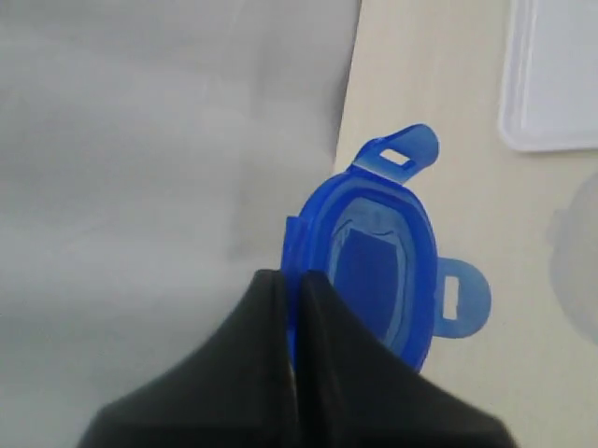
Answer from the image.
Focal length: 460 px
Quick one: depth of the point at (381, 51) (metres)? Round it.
0.55 meters
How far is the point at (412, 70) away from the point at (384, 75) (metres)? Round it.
0.04 meters
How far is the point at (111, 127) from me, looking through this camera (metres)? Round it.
0.47 meters
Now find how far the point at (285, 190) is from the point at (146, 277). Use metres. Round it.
0.19 meters
